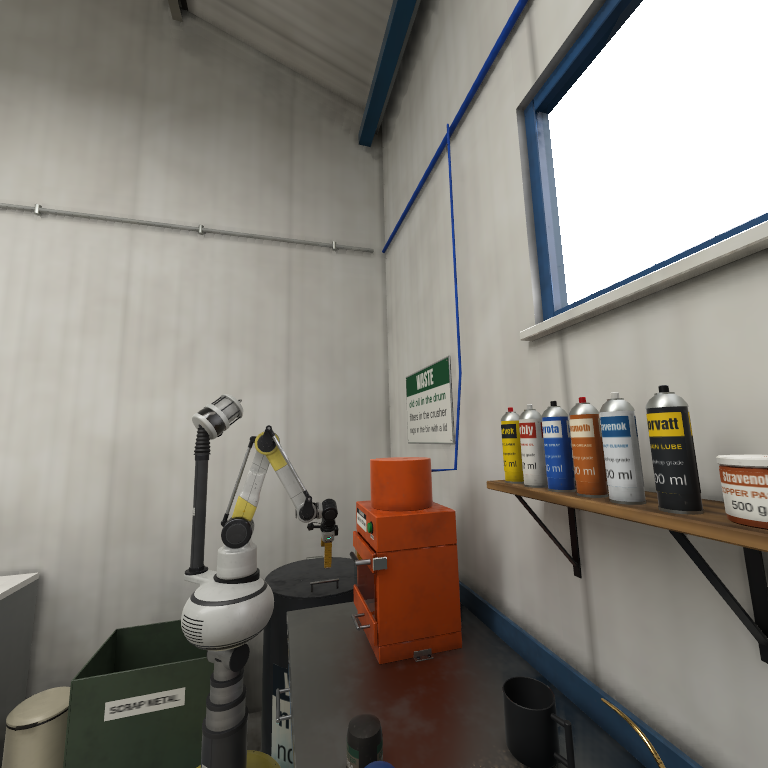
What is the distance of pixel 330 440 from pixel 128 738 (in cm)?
162.8

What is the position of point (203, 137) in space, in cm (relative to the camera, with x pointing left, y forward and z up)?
(127.4, 257.1, 174.0)

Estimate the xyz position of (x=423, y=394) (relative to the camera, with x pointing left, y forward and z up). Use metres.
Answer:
(-0.218, 2.012, -0.058)

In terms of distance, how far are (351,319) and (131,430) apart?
1560 mm

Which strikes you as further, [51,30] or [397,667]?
[51,30]

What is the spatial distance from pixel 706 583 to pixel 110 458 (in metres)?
2.643

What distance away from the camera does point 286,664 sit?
1.638m

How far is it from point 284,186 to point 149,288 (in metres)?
1.195

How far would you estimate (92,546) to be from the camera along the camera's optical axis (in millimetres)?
2049

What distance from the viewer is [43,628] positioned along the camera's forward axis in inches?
76.32

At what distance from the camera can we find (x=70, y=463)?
207.8cm

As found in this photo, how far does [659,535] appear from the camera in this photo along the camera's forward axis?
2.517ft

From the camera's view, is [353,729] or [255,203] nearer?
[353,729]

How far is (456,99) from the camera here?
170.7 cm

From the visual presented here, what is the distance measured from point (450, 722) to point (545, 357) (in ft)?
3.214

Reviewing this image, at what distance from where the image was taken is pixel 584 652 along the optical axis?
3.109 feet

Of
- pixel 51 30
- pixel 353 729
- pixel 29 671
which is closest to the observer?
pixel 353 729

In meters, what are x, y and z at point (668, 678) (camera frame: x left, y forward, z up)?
(-0.582, 0.745, -0.602)

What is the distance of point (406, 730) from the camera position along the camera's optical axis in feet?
2.798

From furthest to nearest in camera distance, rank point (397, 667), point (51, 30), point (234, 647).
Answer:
point (51, 30) > point (234, 647) > point (397, 667)

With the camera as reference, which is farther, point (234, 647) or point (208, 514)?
point (208, 514)

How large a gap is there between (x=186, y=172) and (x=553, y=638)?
321.0 cm

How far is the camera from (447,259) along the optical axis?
1770 millimetres
